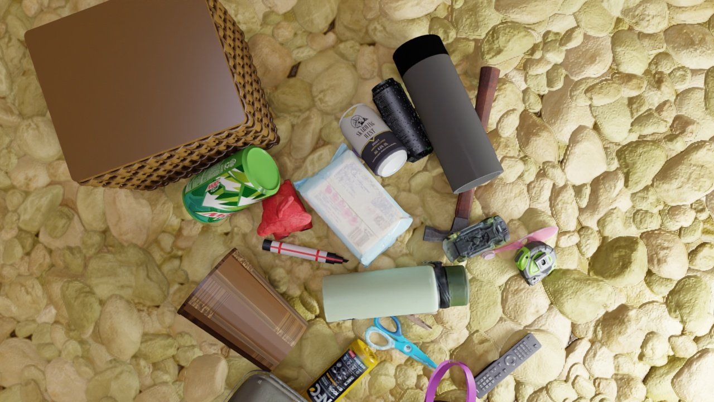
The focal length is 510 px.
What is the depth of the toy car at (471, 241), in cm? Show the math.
Edges: (444, 253), (507, 226)
Real size parallel to the image plane ≈ 10.8 cm
Size in pixels = √((507 − 444)² + (253 − 226)²) = 69 px
Distance from the camera = focal length × real size ÷ size in pixels = 510 × 10.8 ÷ 69 = 79.8 cm
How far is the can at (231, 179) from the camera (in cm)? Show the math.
Edges: (185, 208), (276, 163)
Real size parallel to the image plane ≈ 16.1 cm
Size in pixels = √((276 − 185)² + (208 − 163)²) = 102 px
Distance from the camera = focal length × real size ÷ size in pixels = 510 × 16.1 ÷ 102 = 80.5 cm
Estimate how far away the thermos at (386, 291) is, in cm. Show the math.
Edges: (322, 303), (469, 284)
Real size parallel to the image plane ≈ 23.8 cm
Size in pixels = √((469 − 322)² + (303 − 284)²) = 148 px
Distance from the camera = focal length × real size ÷ size in pixels = 510 × 23.8 ÷ 148 = 82.0 cm
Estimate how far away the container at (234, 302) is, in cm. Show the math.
Edges: (204, 278), (289, 352)
Real size parallel to the image plane ≈ 17.9 cm
Size in pixels = √((289 − 204)² + (352 − 278)²) = 113 px
Distance from the camera = focal length × real size ÷ size in pixels = 510 × 17.9 ÷ 113 = 80.8 cm
